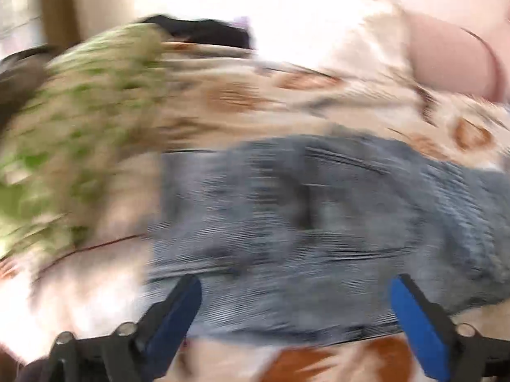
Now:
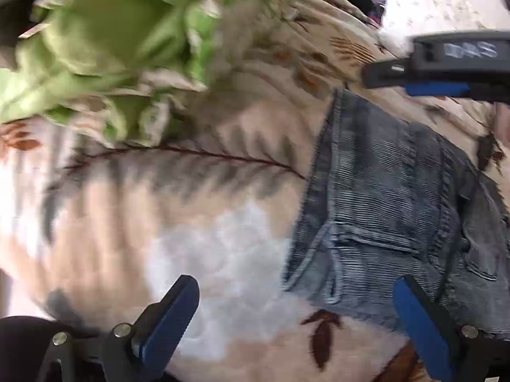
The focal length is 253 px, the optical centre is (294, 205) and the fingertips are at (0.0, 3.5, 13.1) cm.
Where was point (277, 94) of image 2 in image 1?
[136, 182]
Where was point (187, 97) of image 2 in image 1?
[68, 218]
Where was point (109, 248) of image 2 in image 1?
[58, 322]
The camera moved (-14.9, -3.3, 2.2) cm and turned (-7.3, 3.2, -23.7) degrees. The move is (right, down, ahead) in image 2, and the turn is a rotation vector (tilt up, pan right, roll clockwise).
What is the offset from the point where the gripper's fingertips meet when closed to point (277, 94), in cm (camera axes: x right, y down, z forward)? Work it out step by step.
Match in image 1: (136, 182)
Lens distortion: too large to triangulate
Depth ≈ 21.1 cm
Right of the camera ≈ -1.5 cm
Down from the camera ≈ -10.0 cm
Offset = (right, down, depth) - fingertips = (-1.5, -10.0, 21.1) - (0.0, 3.5, 13.1) = (-1.5, -13.5, 8.0) cm
If I closed now, would that point be between the fingertips? no
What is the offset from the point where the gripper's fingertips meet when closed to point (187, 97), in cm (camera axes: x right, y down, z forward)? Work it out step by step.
Match in image 1: (68, 218)
Lens distortion: too large to triangulate
Depth ≈ 13.6 cm
Right of the camera ≈ -6.6 cm
Down from the camera ≈ -6.7 cm
Offset = (right, down, depth) - fingertips = (-6.6, -6.7, 13.6) - (0.0, 3.5, 13.1) = (-6.6, -10.2, 0.5) cm
If I closed now, would that point be between the fingertips? no
